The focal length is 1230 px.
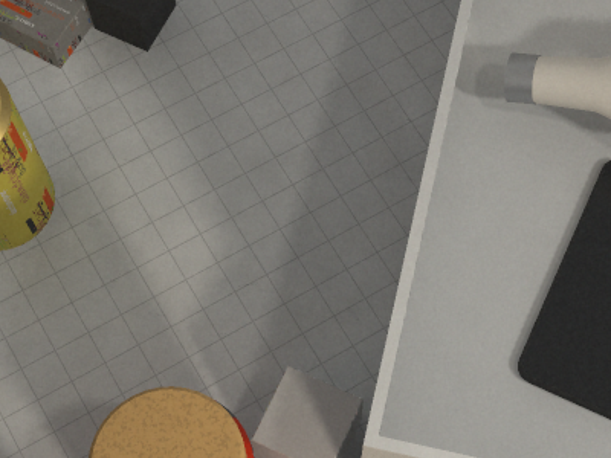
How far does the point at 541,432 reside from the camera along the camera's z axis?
697 millimetres

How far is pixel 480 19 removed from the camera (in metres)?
0.801

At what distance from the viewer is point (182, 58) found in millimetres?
797

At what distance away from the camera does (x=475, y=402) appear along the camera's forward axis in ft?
2.310

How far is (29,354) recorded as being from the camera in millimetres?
723

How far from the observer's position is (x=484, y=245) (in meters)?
0.741

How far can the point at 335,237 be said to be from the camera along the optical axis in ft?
2.456
